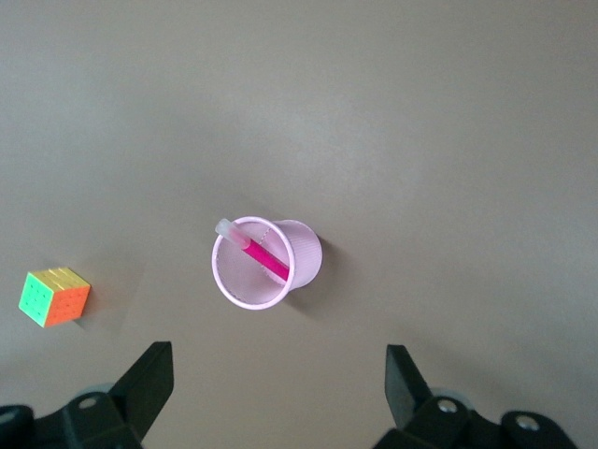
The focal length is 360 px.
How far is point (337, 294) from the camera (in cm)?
41.8
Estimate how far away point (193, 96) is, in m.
0.48
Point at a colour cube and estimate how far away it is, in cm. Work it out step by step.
Pixel: (56, 297)
Opposite edges: (44, 326), (63, 267)
Apparent span = sqrt((63 - 44)^2 + (326 - 267)^2) = 62 px
True span ≈ 9.3 cm
Depth = focal length * true span / apparent span = 360 * 9.3 / 62 = 54.0 cm
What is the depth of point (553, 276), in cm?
34.2
